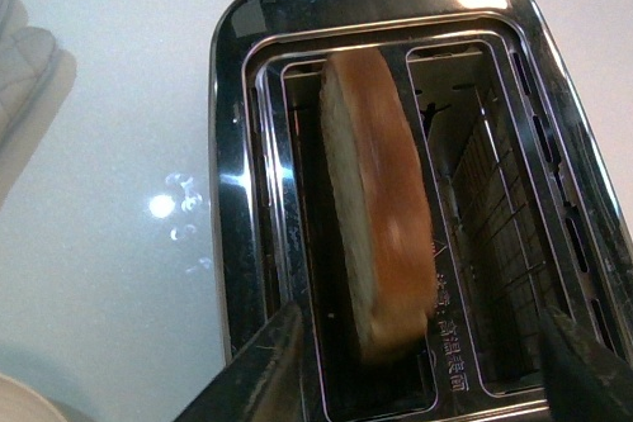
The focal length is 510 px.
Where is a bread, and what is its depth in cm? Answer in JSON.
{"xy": [377, 204], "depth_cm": 15.6}
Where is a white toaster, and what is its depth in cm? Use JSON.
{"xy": [232, 152], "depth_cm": 19.8}
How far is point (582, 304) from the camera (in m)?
0.184
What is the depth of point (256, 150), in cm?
20.0
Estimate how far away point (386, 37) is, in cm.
21.8
